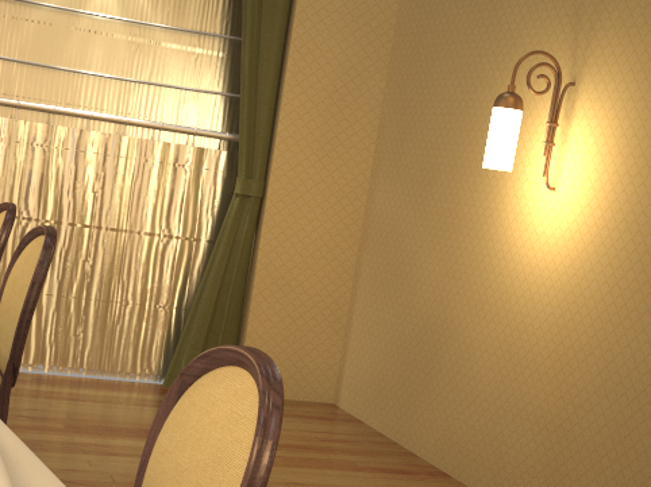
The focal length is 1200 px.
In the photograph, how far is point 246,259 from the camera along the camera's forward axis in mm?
6232

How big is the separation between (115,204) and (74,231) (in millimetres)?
250

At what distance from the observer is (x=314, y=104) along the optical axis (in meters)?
6.24

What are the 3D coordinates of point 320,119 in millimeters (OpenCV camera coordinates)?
(-29, -636, 6261)

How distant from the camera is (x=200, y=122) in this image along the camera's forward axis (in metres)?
6.26

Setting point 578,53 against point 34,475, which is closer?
point 34,475

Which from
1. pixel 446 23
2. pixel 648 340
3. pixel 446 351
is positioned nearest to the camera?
pixel 648 340

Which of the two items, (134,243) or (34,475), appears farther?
(134,243)

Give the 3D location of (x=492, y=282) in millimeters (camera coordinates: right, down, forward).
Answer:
(699, 169, 5134)

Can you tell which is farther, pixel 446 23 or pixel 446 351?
pixel 446 23

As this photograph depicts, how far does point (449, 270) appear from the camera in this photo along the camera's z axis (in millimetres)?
5491

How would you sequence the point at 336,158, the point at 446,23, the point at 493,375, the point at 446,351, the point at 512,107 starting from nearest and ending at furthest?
the point at 512,107, the point at 493,375, the point at 446,351, the point at 446,23, the point at 336,158

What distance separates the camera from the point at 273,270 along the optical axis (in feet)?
20.5

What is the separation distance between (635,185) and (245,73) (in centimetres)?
241

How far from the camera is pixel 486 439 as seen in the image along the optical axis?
197 inches

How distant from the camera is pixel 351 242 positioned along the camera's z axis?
640 centimetres

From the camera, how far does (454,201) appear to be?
5.53m

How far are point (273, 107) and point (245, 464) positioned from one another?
476 cm

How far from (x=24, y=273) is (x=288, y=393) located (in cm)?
319

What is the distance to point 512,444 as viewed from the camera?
4826 millimetres

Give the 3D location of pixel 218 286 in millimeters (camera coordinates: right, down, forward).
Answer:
(-555, 223, 6170)

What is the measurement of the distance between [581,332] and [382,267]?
175cm

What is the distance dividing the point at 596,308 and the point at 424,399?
130 cm
